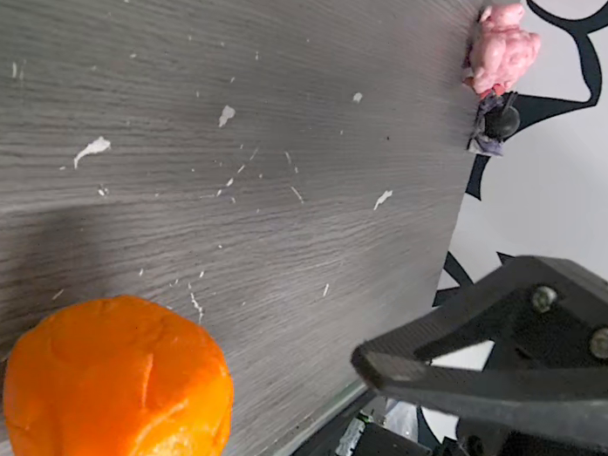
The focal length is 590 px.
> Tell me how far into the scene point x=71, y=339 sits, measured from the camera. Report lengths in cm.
It's about 13.9 centimeters away.
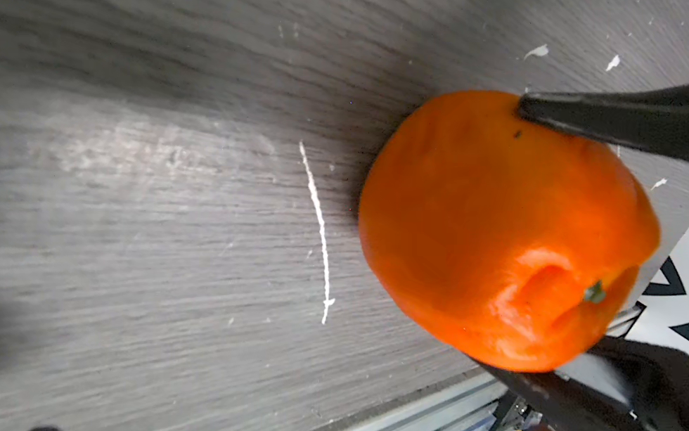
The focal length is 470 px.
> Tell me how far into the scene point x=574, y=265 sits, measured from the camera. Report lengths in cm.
It's about 11.6 centimeters away.
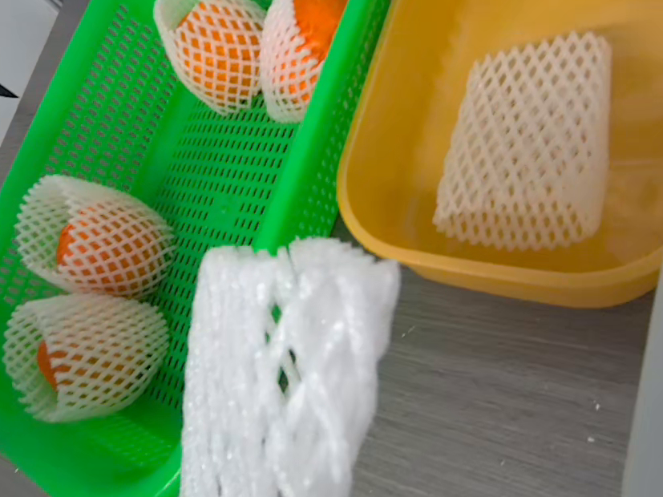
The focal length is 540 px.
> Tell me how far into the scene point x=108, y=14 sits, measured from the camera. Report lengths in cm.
It's about 42.6 centimeters away.
